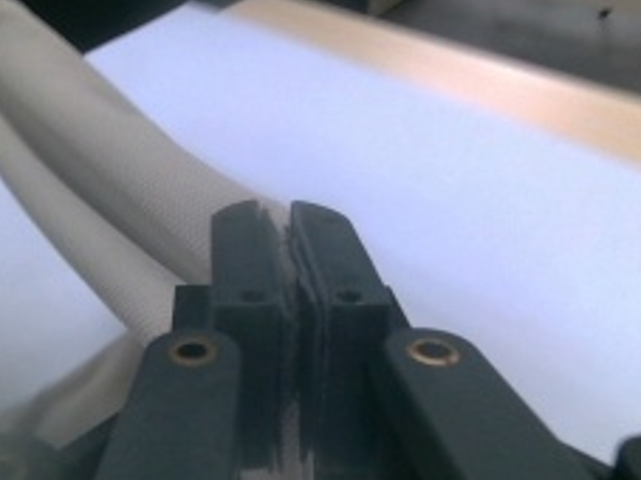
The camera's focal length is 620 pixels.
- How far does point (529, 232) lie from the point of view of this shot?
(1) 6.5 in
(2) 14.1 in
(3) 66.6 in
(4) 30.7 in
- 2
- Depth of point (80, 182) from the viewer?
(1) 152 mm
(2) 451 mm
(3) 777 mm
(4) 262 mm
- 1
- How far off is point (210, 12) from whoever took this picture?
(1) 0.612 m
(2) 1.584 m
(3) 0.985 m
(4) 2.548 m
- 1
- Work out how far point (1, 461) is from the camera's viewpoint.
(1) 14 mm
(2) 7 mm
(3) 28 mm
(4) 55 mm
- 4
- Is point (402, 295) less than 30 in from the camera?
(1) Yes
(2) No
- 1
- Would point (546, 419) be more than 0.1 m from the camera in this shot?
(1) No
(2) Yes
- 2
